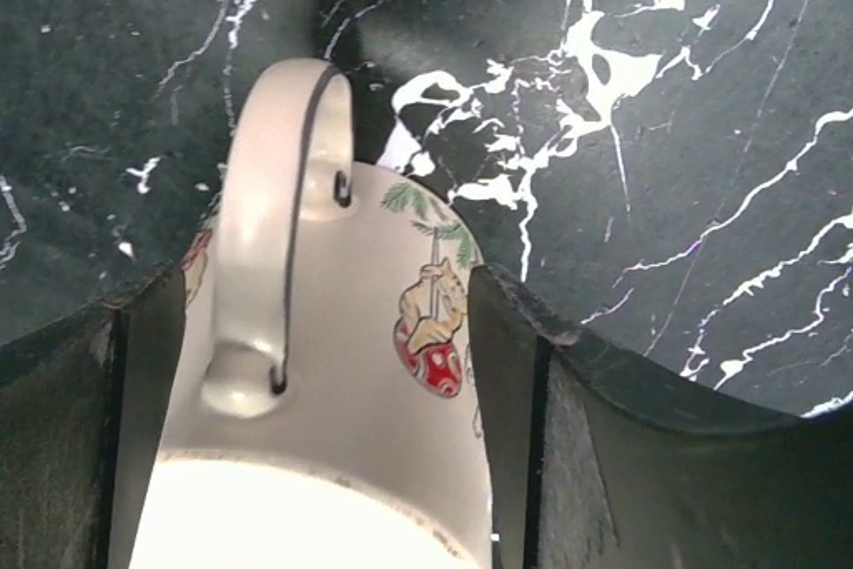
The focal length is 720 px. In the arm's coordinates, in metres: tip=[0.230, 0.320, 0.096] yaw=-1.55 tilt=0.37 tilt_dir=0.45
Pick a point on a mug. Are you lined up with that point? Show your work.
Mug: pixel (321, 479)
Spot straight below the gripper: (348, 194)
Error right in the picture ≈ 0.006 m, after correcting for the viewing angle (in raw pixels, the point is left of the landing spot)
Error up in the picture ≈ -0.022 m
Picture right, in the arm's axes = (cos(yaw), sin(yaw)) = (cos(-1.55), sin(-1.55)) = (0.021, -1.000)
Picture up, in the arm's axes = (-sin(yaw), cos(yaw)) = (1.000, 0.021)
Move = error right × picture right + error up × picture up = 0.006 × (0.021, -1.000) + (-0.022) × (1.000, 0.021) = (-0.022, -0.006) m
New position = tip + move = (0.230, 0.320) + (-0.022, -0.006) = (0.208, 0.314) m
Length of the move = √((-0.022)² + (-0.006)²) = 0.023 m
Lined up (within 0.02 m)? 0.023 ≥ 0.02, so no
